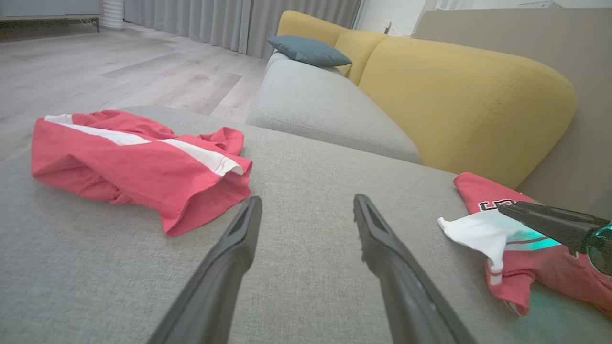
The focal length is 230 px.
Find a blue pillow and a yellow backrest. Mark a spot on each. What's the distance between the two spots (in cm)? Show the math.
Blue pillow: at (307, 50), depth ≈ 156.4 cm
Yellow backrest: at (479, 103), depth ≈ 62.9 cm
Offset in the image plane ≈ 82.0 cm
Depth offset = 156.4 - 62.9 = 93.5 cm
Straight-line distance = √(offset in the image plane² + depth offset²) = √(82.0² + 93.5²) = 124.4 cm
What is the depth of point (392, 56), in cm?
120.8
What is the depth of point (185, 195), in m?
0.214
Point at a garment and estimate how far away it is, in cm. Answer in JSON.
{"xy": [109, 155], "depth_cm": 19.1}
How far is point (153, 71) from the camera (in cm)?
166.5
